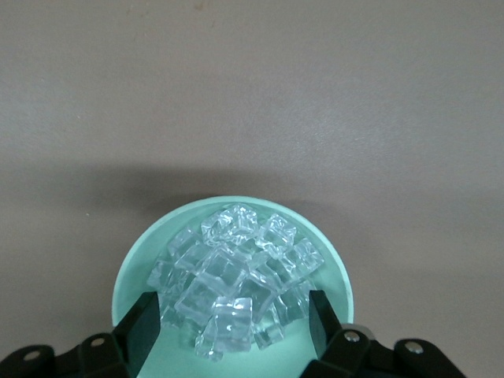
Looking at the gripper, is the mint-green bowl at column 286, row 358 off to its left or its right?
Hmm, right.
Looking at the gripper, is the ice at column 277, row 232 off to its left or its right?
Hmm, right.
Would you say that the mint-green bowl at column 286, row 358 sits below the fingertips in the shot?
Yes.
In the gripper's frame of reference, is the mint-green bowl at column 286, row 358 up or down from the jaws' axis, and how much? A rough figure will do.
Move the gripper 0.05m down.
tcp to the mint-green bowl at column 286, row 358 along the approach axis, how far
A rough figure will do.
0.02m.
